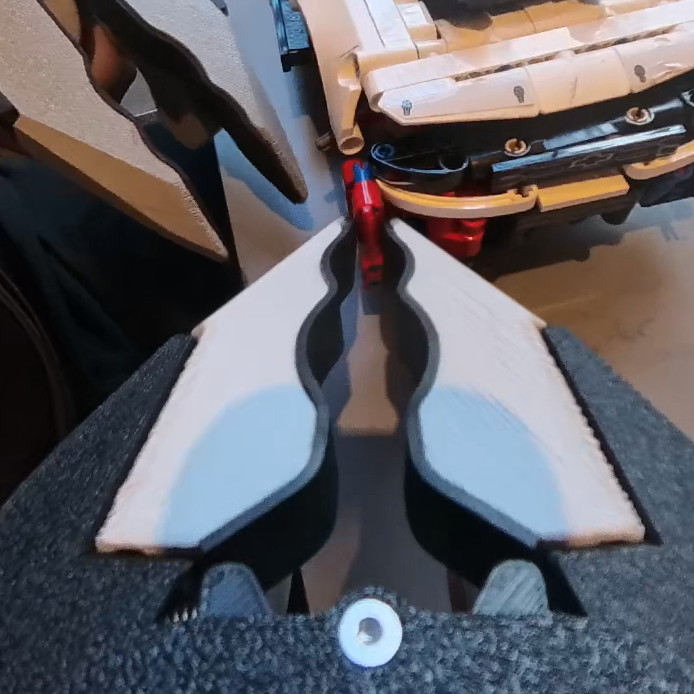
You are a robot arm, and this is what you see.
What's the range from the camera to point (x=579, y=252)? Round it.
Answer:
18 cm
farther from camera: point (x=542, y=185) than point (x=78, y=13)?
Answer:
no
Quick one: depth of point (x=475, y=16)? Round it.
Answer:
14 cm
How far apart are point (x=26, y=532) and point (x=102, y=236) in real space, point to point? Round it.
Answer:
29 cm
Can you measure point (x=621, y=149) to point (x=475, y=16)? Round it.
Answer:
5 cm
How far into the scene is point (x=26, y=532), counting from the camera? Round it.
Answer:
7 cm
Find the depth of point (x=102, y=236). Round it.
Answer:
33 cm
distance camera point (x=621, y=149)
Round it.
Answer:
13 cm
